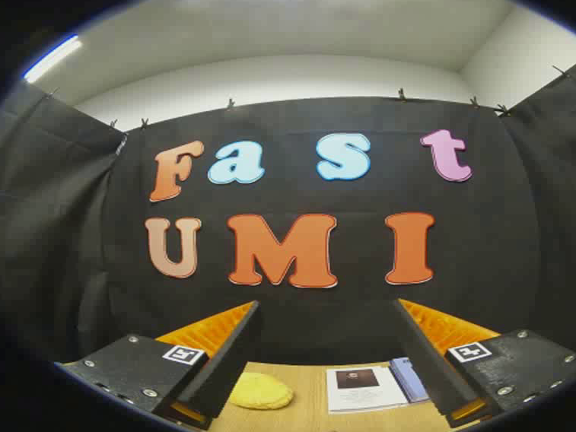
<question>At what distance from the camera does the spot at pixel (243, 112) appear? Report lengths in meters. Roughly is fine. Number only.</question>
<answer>0.66</answer>
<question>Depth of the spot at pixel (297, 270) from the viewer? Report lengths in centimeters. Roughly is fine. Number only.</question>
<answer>56</answer>
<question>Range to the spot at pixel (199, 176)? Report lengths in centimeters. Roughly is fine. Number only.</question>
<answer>65</answer>
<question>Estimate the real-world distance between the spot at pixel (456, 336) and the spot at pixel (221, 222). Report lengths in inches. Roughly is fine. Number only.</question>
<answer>23</answer>
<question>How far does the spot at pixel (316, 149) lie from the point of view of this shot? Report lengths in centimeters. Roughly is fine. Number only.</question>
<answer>60</answer>
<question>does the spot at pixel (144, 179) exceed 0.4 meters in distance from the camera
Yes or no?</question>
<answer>Yes</answer>
